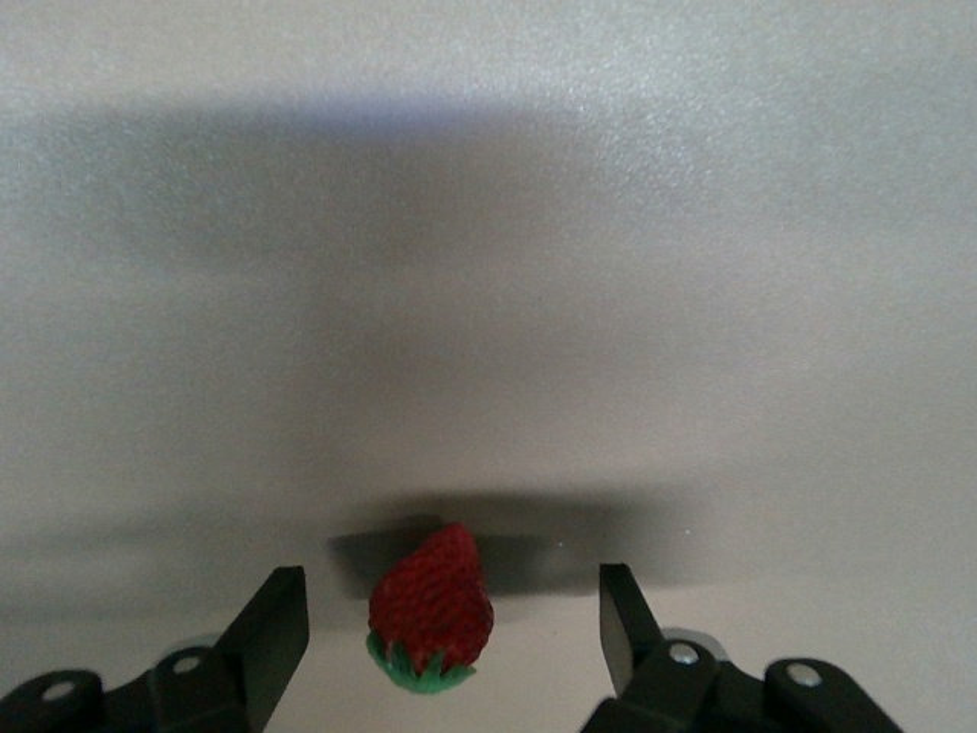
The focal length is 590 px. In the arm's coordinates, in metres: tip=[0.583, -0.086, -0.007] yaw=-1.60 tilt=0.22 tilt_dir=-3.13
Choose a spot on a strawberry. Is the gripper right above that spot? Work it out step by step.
Strawberry: pixel (432, 617)
Where the gripper would land: (453, 583)
Error right in the picture ≈ -0.003 m
Error up in the picture ≈ 0.012 m, after correcting for the viewing angle (in raw pixels, the point is below the landing spot)
Picture right, in the arm's axes = (cos(yaw), sin(yaw)) = (cos(-1.60), sin(-1.60)) = (-0.029, -1.000)
Picture up, in the arm's axes = (-sin(yaw), cos(yaw)) = (1.000, -0.029)
Move = error right × picture right + error up × picture up = -0.003 × (-0.029, -1.000) + 0.012 × (1.000, -0.029) = (0.012, 0.003) m
Target = tip + move = (0.583, -0.086) + (0.012, 0.003) = (0.595, -0.083) m
Distance to move = √(0.012² + 0.003²) = 0.012 m
Lined up (within 0.02 m)? 0.012 < 0.02, so yes
